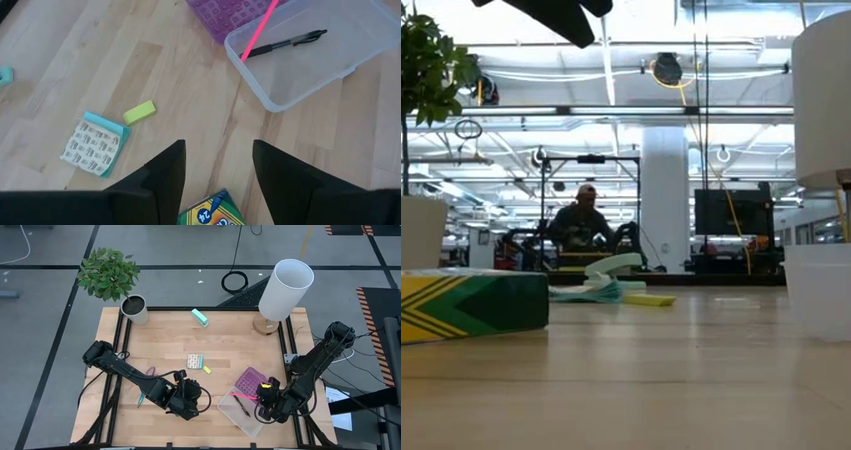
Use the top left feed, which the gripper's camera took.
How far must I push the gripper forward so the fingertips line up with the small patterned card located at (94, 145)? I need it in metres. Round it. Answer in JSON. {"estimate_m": 0.16}
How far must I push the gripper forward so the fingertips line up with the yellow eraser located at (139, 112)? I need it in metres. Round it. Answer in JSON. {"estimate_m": 0.18}
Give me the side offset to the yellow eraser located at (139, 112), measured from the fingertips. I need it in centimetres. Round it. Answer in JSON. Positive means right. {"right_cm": -10}
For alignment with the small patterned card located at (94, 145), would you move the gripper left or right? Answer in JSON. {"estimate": "left"}
